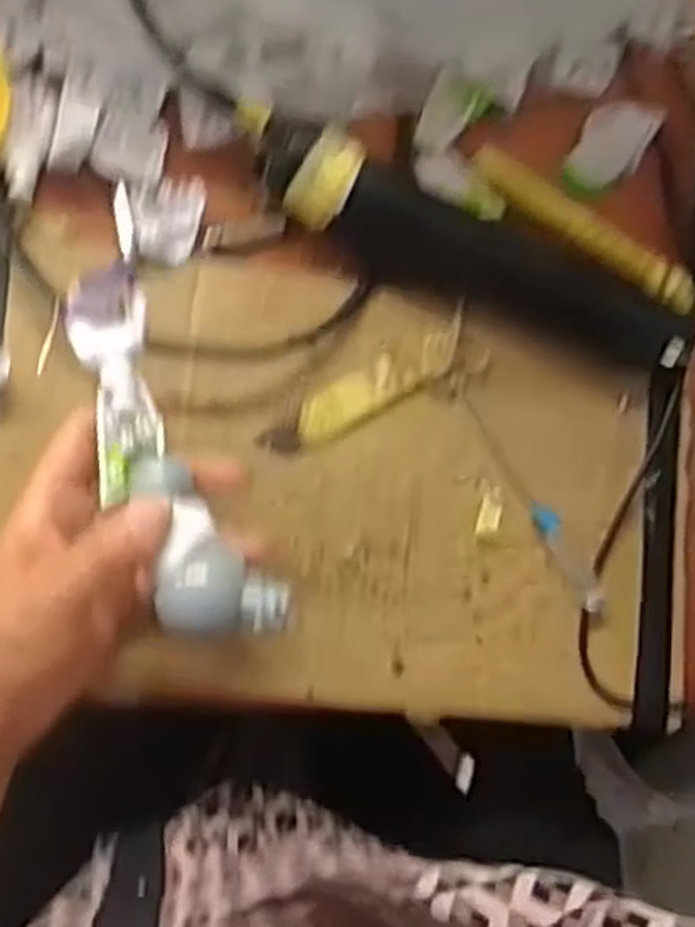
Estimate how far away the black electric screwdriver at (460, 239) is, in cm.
46.5
